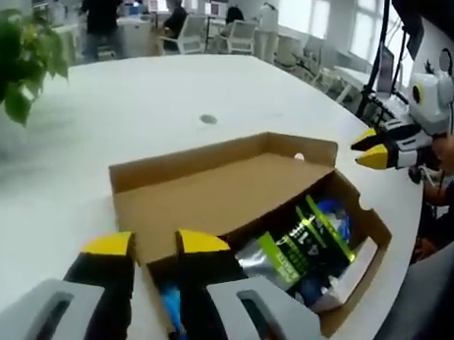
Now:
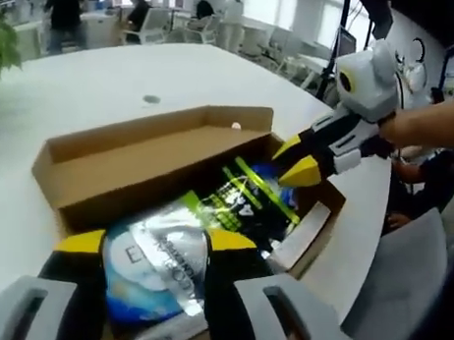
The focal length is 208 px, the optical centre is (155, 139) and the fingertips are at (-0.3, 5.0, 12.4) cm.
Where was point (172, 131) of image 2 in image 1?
[235, 159]
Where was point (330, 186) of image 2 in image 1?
[380, 221]
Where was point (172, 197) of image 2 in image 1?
[249, 237]
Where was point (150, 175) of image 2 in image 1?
[240, 223]
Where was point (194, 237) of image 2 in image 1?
[268, 277]
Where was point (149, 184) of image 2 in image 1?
[240, 229]
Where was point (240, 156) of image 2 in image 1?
[309, 194]
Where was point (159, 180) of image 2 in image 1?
[247, 227]
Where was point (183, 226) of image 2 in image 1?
[258, 267]
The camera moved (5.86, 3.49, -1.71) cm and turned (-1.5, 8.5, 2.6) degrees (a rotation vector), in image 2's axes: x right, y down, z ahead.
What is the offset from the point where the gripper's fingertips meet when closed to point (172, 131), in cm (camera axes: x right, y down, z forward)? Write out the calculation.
In image 1: (235, 159)
Lens distortion: too large to triangulate
Estimated depth ≈ 37.4 cm
Right of the camera ≈ 3.0 cm
Down from the camera ≈ -1.6 cm
Offset = (right, down, depth) - fingertips = (3.0, -1.6, 37.4) - (-0.3, 5.0, 12.4) = (3.3, -6.6, 25.0) cm
Is that point where the fingertips would close? no
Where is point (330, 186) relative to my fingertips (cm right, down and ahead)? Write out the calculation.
In image 1: (380, 221)
Lens distortion: too large to triangulate
Estimated depth ≈ 19.1 cm
Right of the camera ≈ 22.4 cm
Down from the camera ≈ 5.9 cm
Offset = (right, down, depth) - fingertips = (22.4, 5.9, 19.1) - (-0.3, 5.0, 12.4) = (22.7, 0.9, 6.7) cm
Is that point where the fingertips would close? no
